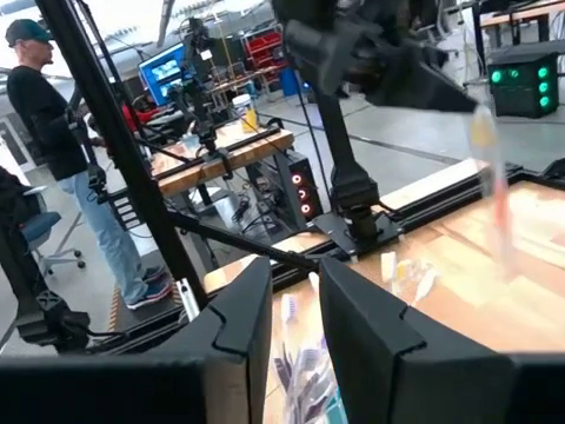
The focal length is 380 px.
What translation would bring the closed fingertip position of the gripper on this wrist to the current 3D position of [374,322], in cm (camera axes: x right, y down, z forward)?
(1.2, 0.3, -3.8)

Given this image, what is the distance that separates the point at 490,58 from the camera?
3.553 metres

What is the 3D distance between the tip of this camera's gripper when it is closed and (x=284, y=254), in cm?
62.8

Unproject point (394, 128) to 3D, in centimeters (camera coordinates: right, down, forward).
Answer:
(121.7, -90.6, 422.3)

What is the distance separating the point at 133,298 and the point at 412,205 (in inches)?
81.69

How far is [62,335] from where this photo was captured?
66.1 cm

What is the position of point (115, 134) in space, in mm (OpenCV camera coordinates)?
(-261, -121, 583)

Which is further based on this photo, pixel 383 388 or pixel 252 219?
pixel 252 219

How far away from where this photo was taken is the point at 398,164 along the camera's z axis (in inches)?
129.56

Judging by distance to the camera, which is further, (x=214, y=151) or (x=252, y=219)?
(x=252, y=219)

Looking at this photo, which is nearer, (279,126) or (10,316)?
(279,126)

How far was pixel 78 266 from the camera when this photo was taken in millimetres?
3490

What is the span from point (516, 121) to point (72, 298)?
3.958m

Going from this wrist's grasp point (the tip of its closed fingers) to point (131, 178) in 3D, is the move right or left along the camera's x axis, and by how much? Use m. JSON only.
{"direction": "left", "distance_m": 0.251}

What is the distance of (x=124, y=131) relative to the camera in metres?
0.586

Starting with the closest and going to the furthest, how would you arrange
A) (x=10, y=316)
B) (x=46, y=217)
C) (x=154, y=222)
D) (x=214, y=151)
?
(x=154, y=222)
(x=214, y=151)
(x=10, y=316)
(x=46, y=217)

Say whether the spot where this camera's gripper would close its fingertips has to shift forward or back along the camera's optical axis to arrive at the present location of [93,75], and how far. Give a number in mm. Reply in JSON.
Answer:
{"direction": "forward", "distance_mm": 442}

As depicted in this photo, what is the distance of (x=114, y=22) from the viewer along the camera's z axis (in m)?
4.607

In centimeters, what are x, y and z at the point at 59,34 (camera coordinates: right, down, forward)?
(-31.8, -25.3, 52.3)

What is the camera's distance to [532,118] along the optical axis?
3323 mm

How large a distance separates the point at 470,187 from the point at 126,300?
2215mm

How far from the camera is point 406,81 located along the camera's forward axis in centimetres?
33.5

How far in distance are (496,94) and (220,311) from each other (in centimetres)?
414.2

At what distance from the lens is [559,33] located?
131.92 inches

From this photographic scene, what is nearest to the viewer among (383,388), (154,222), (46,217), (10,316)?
(383,388)

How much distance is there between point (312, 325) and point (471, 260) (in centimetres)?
28.9

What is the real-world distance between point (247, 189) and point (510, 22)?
2.657 metres
